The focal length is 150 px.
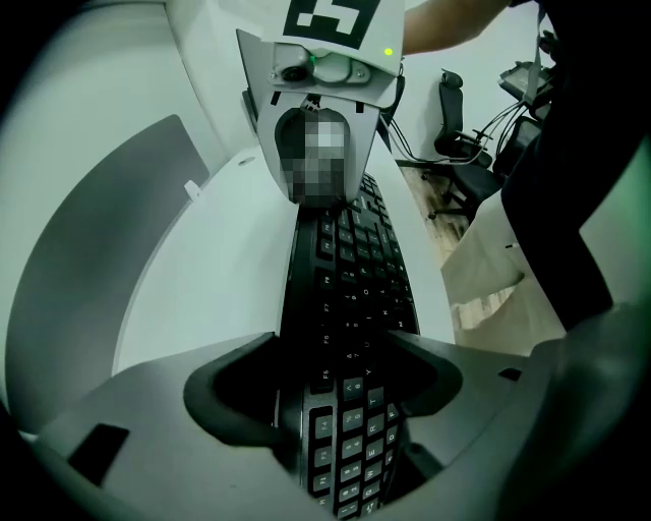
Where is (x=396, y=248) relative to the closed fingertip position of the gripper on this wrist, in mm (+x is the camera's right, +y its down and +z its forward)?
(69, -65, 51)

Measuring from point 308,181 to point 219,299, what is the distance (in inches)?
7.95

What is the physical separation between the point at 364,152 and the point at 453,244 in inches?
52.63

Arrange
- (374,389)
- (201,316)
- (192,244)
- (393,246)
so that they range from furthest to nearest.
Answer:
(192,244) → (201,316) → (393,246) → (374,389)

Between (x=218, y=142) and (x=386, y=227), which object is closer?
(x=386, y=227)

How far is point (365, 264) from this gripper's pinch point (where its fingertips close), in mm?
61

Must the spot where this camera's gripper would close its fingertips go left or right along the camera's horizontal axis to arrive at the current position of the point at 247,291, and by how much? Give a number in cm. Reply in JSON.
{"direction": "left", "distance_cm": 11.7}

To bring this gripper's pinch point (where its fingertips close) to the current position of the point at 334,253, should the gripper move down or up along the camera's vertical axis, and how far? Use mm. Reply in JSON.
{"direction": "up", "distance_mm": 58}

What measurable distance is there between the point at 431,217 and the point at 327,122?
4.646 ft

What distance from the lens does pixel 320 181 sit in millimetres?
146

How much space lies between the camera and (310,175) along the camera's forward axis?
14.4cm

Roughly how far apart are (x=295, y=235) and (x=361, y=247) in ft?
0.199

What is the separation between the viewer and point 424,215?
1.206 metres

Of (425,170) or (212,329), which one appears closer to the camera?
(212,329)

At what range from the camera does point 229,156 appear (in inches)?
30.13

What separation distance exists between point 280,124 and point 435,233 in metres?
1.372

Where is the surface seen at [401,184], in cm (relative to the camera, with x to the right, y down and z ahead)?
(15.8, -15.7, 28.8)

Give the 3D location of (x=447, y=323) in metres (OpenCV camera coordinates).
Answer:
(0.145, 0.077, 0.149)

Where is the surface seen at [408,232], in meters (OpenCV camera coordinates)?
(0.127, -0.041, 0.221)

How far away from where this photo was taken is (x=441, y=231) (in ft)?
3.612

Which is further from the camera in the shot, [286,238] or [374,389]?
[286,238]

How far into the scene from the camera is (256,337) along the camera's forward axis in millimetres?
83

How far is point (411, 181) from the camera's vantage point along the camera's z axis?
1.443 m

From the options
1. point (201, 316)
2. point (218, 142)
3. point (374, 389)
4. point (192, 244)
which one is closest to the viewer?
point (374, 389)

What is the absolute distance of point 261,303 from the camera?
0.187 m

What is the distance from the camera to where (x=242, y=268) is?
219 millimetres

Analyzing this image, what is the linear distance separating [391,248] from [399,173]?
26.5 centimetres
